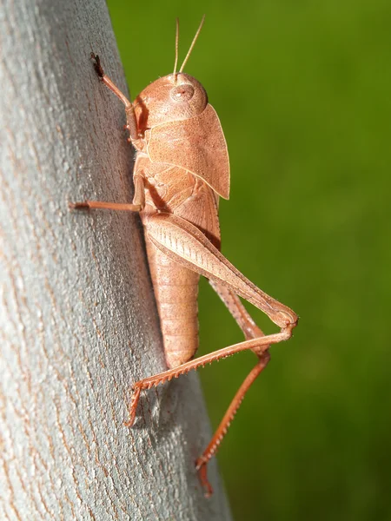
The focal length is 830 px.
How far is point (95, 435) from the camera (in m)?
0.082
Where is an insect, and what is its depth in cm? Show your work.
Location: (188, 229)
Endpoints: (177, 21), (208, 493)
Size in pixels = sqrt((208 - 177)**2 + (493 - 21)**2) = 473 px
Physical size ~ 6.4 cm
Distance = focal length * physical size / size in pixels = 830 * 6.4 / 473 = 11.2 cm
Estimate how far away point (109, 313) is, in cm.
8.4
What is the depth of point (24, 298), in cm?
7.5
